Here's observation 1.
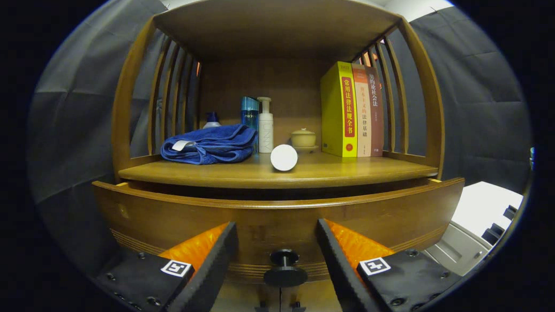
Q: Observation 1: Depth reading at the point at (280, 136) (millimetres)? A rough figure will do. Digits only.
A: 603
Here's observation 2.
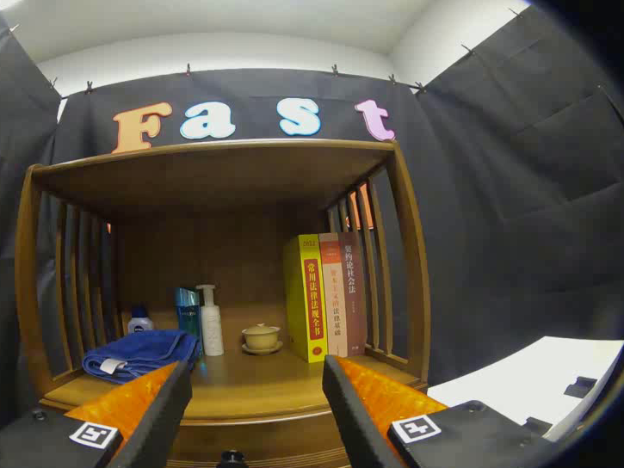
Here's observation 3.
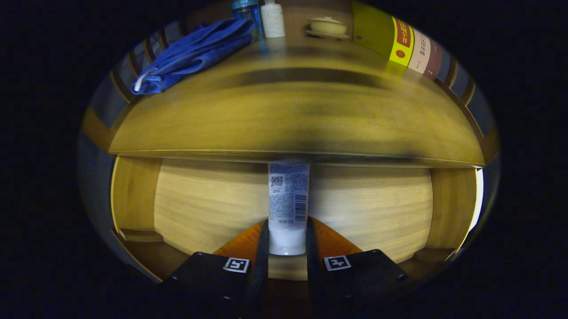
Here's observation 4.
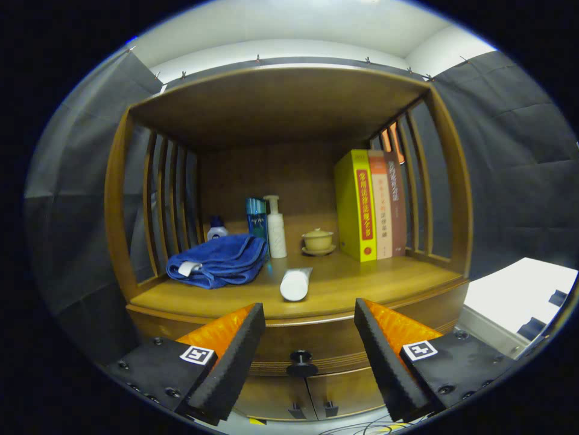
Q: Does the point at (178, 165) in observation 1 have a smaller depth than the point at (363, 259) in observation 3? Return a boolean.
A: False
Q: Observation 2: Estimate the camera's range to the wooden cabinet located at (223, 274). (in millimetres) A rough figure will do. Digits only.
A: 691
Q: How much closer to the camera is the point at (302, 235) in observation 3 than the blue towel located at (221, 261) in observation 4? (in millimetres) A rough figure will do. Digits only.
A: 232
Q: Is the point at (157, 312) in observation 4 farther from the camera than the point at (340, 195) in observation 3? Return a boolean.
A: True
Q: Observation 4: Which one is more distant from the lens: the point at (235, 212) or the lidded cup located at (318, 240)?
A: point at (235, 212)
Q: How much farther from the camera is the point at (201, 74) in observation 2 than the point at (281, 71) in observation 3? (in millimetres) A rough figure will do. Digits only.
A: 1171
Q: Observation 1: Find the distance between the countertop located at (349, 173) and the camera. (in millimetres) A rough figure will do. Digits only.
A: 243
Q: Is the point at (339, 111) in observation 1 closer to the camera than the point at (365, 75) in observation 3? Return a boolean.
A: False
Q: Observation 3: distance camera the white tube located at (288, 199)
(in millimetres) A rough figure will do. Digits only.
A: 126
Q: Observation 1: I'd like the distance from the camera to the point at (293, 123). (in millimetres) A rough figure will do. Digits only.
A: 598
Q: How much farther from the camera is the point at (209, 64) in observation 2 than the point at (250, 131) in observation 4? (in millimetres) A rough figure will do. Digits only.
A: 910
